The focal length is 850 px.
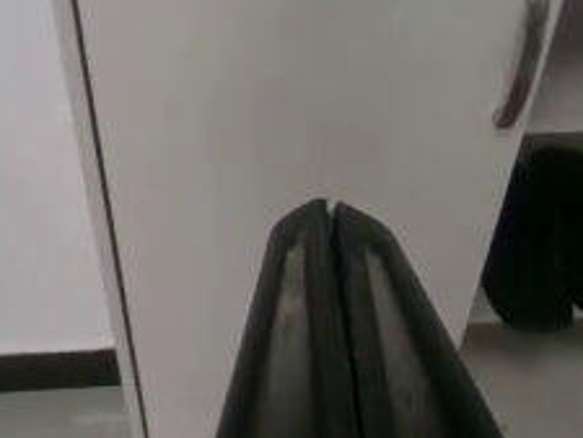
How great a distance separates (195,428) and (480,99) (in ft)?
1.18

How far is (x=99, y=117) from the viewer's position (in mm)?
449

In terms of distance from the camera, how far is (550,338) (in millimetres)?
1006

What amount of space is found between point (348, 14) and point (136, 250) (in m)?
0.20

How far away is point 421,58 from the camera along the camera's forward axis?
458mm

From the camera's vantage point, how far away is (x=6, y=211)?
87.2cm

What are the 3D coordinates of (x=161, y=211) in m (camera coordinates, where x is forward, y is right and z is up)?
(0.504, -0.078, 0.004)

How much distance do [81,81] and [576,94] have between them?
356 mm

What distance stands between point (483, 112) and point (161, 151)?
18.3 centimetres

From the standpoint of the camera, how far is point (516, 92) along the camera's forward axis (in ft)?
1.56

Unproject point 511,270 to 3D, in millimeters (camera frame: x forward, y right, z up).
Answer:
(776, 197, -48)

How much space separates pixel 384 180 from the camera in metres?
0.52

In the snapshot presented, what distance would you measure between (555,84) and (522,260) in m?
0.21

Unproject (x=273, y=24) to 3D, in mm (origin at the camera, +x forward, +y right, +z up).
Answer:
(428, -10, 96)

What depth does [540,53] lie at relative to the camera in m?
0.46

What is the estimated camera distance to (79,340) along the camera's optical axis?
40.43 inches

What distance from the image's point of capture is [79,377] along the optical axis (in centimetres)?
106.8

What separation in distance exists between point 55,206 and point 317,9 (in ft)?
1.72
